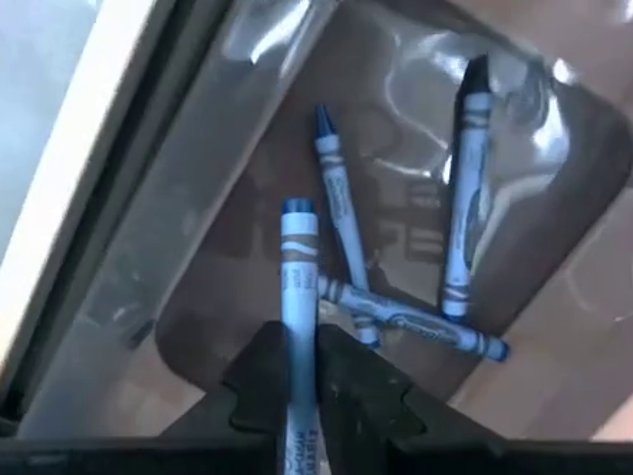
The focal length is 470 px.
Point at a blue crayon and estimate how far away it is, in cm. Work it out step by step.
Position in the image: (475, 92)
Edges: (456, 319), (480, 56)
Apparent size = sqrt((480 - 456)^2 + (319 - 56)^2) = 264 px
True size ≈ 9.5 cm
Depth = focal length * true size / apparent size = 470 * 9.5 / 264 = 16.9 cm
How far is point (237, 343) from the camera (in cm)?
19.5
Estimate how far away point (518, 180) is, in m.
0.167
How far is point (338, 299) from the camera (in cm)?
17.0
